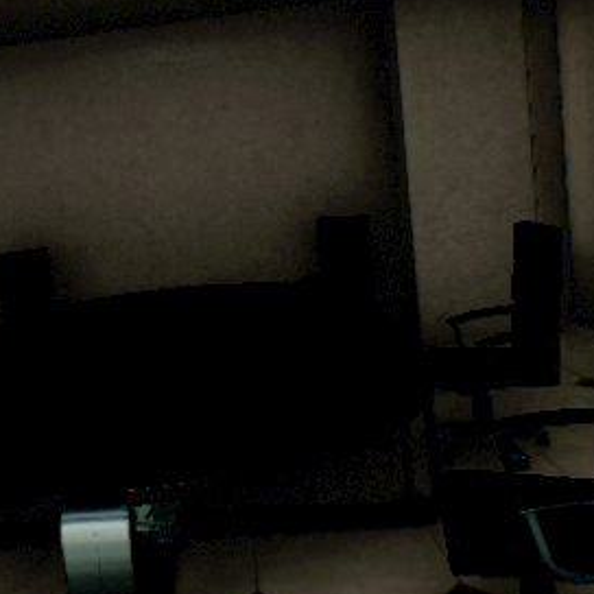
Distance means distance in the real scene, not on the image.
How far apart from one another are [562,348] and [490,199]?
1.27 metres

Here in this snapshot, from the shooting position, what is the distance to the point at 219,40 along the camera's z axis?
19.8 feet

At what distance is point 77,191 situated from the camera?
6.11 m

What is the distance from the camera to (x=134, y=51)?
19.5 ft

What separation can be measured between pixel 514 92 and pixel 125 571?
16.9 ft

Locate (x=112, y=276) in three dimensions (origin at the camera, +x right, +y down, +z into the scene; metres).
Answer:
(-1.74, -0.21, 6.28)

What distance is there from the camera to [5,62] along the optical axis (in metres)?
5.84

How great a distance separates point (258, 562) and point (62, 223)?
4.12m

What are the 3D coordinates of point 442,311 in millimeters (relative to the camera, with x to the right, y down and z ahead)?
(1131, 83, 6225)

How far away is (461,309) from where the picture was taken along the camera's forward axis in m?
6.24

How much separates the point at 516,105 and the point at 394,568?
4.22m

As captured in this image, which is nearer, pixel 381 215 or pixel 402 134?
pixel 402 134

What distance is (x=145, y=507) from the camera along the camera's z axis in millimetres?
3157

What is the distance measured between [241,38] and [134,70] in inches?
39.1

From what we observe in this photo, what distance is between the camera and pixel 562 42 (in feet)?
20.4

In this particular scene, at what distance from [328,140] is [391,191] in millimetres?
712

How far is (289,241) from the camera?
252 inches

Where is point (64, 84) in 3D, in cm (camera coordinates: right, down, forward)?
(-212, -195, 594)

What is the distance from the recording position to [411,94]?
589 cm
